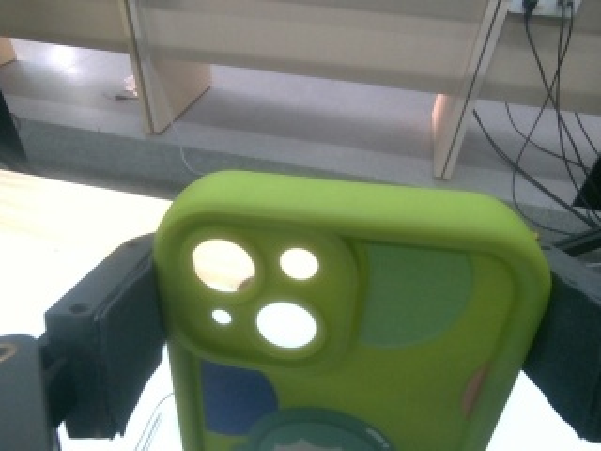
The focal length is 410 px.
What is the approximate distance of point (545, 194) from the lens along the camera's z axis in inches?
60.58

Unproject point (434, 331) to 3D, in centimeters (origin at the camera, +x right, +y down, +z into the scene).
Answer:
(2.7, 2.1, 8.2)

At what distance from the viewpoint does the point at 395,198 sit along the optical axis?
8.0 centimetres

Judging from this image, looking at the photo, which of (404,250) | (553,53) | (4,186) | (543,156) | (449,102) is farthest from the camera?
(543,156)

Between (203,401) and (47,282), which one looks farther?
(47,282)

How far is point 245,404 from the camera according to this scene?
3.70 inches

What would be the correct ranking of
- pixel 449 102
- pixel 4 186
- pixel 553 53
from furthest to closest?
pixel 449 102
pixel 553 53
pixel 4 186

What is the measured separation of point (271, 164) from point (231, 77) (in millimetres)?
879

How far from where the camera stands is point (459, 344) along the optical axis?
0.08m

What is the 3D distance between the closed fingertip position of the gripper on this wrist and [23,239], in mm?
303

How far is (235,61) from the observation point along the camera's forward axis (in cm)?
144.8

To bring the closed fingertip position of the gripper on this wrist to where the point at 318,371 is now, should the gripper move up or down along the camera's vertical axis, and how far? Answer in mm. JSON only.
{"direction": "down", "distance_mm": 24}

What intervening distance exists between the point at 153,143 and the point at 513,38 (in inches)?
52.11

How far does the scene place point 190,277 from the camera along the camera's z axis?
0.274 feet

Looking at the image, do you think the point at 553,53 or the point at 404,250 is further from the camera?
the point at 553,53

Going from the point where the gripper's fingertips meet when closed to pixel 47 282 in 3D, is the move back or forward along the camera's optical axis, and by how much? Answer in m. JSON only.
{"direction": "forward", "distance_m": 0.153}

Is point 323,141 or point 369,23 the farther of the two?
point 323,141

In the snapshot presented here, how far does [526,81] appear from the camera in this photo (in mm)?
1279

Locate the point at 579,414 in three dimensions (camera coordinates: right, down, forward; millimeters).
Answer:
(50, 34, 74)

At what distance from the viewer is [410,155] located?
170.3cm

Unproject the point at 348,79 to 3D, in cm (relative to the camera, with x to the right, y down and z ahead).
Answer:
(16.5, -50.6, 141.9)

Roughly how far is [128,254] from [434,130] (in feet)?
6.09

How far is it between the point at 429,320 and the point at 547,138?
2.07 m

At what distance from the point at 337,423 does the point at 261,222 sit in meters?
0.05

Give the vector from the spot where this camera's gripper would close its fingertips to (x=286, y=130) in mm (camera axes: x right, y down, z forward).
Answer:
(-70, -424, 1685)

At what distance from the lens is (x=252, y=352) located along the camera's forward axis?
87 millimetres

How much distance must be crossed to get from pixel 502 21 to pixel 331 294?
1387 mm
